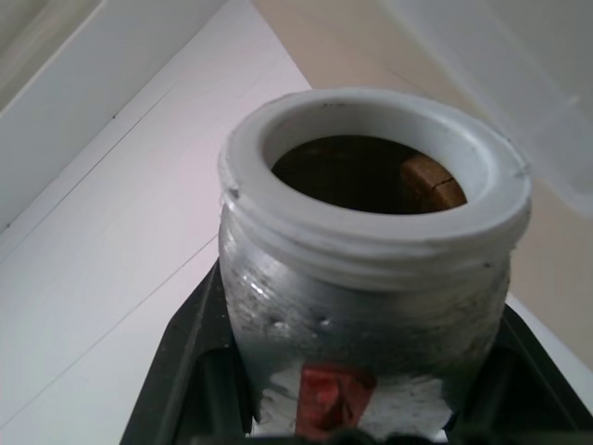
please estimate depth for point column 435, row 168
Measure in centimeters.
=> Approximately 6.2 centimeters.
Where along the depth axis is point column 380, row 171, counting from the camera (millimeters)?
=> Approximately 67 millimeters.
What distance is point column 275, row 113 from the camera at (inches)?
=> Approximately 2.3 inches.
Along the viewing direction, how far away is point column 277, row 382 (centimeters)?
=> Approximately 6.0 centimeters.
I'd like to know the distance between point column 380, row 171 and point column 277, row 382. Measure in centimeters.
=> Approximately 4.1 centimeters.
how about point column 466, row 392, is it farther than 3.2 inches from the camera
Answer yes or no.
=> No.
